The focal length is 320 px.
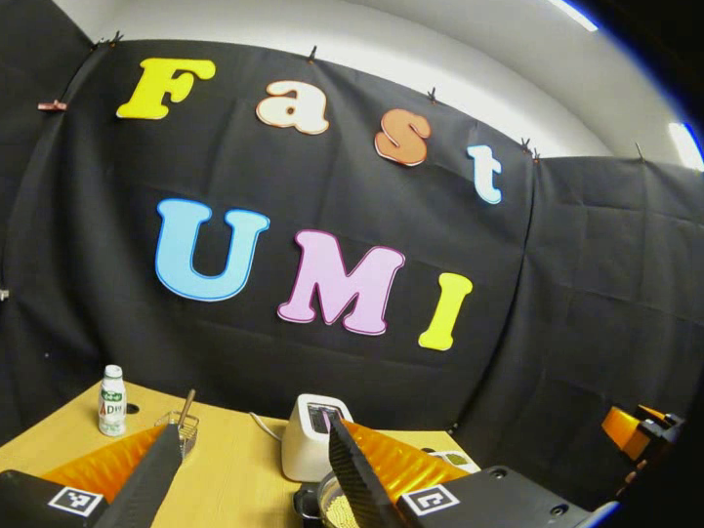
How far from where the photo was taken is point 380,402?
1.002 m

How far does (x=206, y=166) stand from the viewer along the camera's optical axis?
2.773 feet

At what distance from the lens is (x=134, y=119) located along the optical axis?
0.770 m

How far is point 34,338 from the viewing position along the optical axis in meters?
0.602

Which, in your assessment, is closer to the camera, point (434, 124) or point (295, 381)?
point (295, 381)

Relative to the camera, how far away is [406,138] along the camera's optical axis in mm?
1042

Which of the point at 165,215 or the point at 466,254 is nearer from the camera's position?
the point at 165,215

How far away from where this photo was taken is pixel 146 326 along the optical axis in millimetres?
783

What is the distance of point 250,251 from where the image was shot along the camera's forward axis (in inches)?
34.66

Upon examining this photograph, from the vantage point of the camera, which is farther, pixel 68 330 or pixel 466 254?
pixel 466 254

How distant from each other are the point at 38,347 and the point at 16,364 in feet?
0.475

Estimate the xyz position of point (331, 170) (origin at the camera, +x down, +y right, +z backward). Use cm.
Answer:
(-33.2, -5.1, -95.6)

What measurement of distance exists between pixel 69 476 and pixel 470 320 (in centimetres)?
118.9

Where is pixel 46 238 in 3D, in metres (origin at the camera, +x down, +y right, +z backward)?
(-0.122, -0.961, -0.661)

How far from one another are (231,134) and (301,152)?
229 millimetres

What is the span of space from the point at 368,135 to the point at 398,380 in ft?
3.075

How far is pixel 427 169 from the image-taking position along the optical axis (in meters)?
1.054

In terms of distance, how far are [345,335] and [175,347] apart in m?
0.527

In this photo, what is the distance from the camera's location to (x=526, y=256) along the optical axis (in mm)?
1174

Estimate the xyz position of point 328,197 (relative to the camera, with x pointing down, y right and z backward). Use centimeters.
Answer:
(-23.0, -6.4, -95.1)

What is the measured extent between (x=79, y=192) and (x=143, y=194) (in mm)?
242
